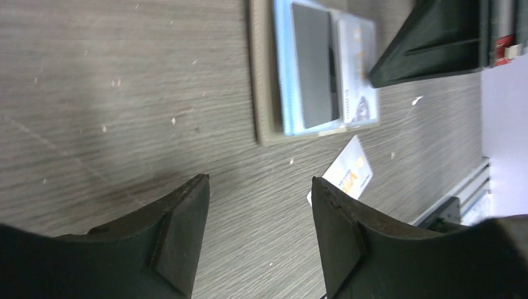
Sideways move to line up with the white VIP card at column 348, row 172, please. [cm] 8.3 cm right
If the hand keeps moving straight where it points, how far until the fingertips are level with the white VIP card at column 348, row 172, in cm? 6.5 cm
